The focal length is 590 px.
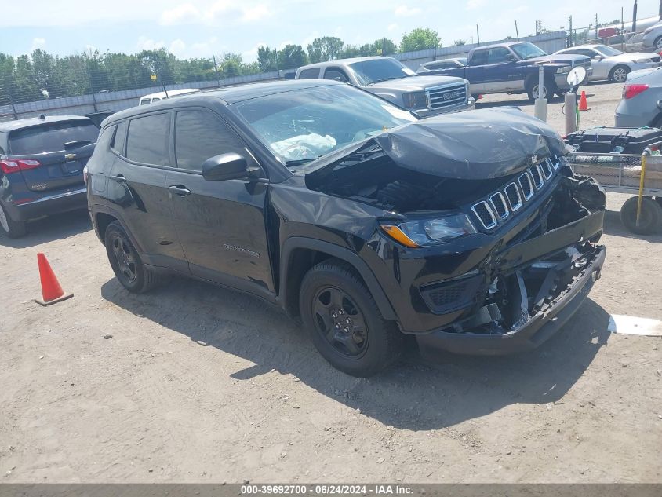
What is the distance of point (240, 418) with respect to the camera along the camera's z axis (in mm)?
3740

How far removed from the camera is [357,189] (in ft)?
11.8

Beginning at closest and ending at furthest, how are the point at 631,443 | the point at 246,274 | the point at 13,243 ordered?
the point at 631,443, the point at 246,274, the point at 13,243

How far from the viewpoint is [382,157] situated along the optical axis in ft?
11.9

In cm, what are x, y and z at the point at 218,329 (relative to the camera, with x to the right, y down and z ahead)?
(-97, 70, 507)

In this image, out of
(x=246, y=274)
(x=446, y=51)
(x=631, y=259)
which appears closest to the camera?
(x=246, y=274)

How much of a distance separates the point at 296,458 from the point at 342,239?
50.5 inches

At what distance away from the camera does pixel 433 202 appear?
11.3ft

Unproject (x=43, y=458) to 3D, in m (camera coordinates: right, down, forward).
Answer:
(-1.78, 1.30, 3.63)

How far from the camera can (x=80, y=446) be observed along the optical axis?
3.69 metres

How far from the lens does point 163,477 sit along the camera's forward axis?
3290mm

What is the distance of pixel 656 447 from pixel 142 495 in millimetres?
2690

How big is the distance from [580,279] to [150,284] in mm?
4090

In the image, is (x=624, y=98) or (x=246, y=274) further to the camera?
(x=624, y=98)

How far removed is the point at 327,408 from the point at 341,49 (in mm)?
58290

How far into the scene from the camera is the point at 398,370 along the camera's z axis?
397cm

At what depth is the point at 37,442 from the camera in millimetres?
3813

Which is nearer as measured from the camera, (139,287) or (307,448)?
(307,448)

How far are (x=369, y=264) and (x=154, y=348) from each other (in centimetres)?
240

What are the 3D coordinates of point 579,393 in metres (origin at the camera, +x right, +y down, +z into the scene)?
(1.47, 0.86, 3.47)

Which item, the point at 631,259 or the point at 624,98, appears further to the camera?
the point at 624,98

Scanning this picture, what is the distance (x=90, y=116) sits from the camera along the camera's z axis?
10.4 m

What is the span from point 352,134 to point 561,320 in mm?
2048
